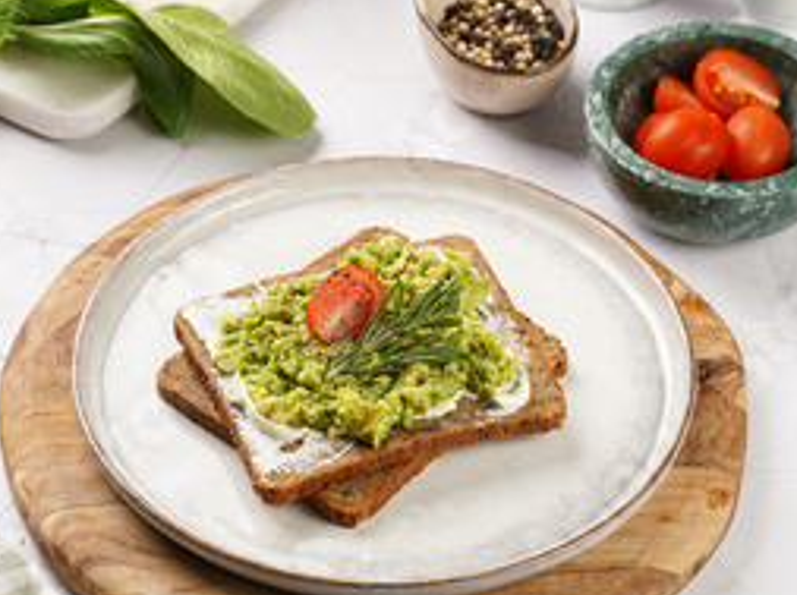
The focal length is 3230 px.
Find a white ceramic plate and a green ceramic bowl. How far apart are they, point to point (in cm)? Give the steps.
White ceramic plate: pixel (464, 486), depth ~ 125.8 cm
Green ceramic bowl: pixel (719, 199), depth ~ 133.6 cm
Offset in the image plane ~ 15.7 cm
Depth offset = 133.6 - 125.8 = 7.8 cm
Straight-line distance = sqrt(offset in the image plane**2 + depth offset**2) = sqrt(15.7**2 + 7.8**2) = 17.5 cm
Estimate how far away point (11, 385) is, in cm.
130.2
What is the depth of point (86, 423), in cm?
126.2
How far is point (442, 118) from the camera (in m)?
1.440
